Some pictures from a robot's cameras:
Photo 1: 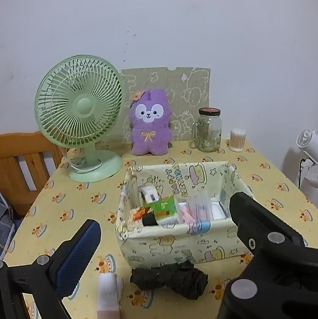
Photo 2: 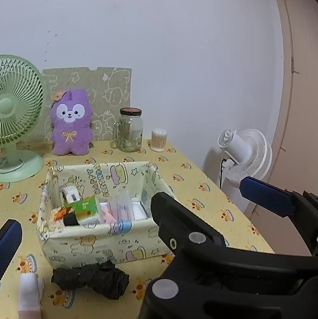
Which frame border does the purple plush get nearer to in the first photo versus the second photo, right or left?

Right.

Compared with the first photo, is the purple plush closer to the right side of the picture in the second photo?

No.

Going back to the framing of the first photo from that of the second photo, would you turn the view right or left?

Left.

